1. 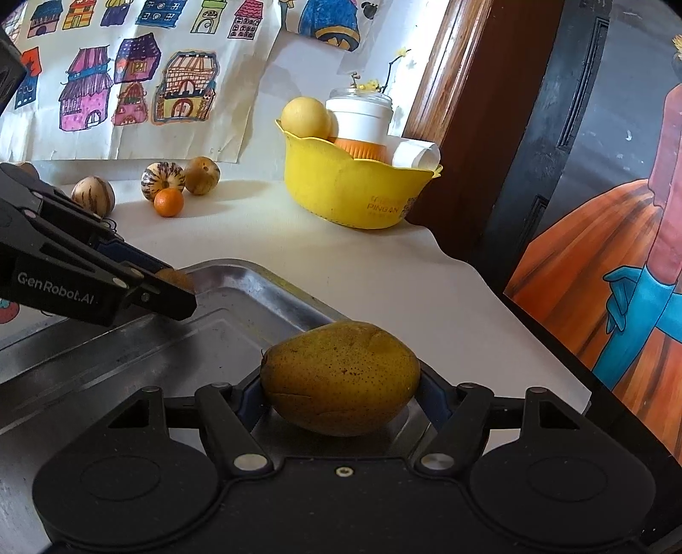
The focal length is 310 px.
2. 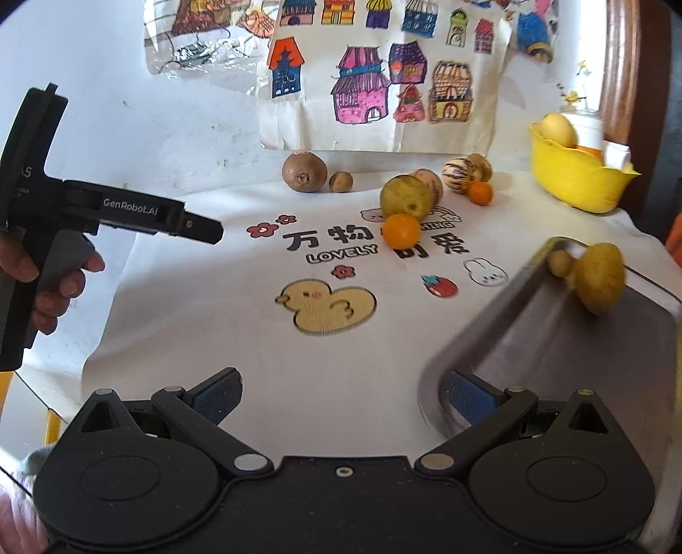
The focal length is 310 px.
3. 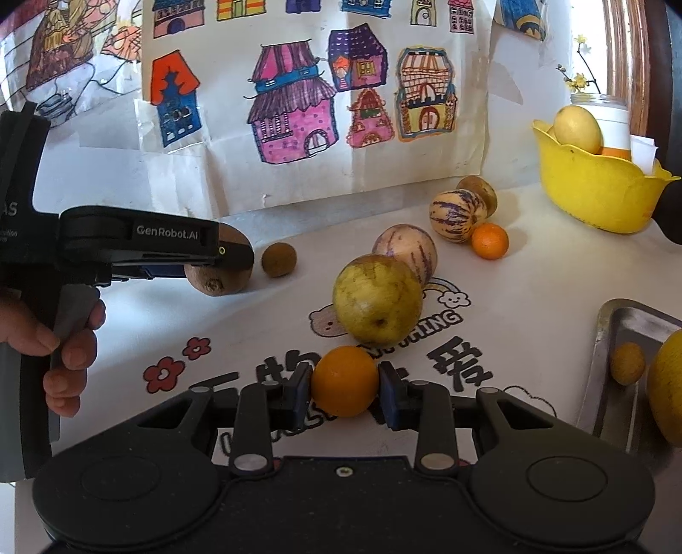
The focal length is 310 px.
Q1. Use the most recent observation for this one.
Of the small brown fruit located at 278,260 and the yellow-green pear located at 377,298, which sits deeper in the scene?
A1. The small brown fruit is the more distant one.

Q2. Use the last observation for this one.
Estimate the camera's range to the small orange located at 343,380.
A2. Depth: 0.12 meters.

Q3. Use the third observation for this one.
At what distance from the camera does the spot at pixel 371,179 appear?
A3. 0.30 meters.

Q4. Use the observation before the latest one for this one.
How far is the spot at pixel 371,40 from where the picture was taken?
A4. It's 0.31 meters away.

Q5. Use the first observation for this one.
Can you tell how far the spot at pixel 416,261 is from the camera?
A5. Depth: 0.36 meters.

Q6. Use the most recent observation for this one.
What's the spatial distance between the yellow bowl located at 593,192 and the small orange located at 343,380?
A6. Looks like 0.34 meters.

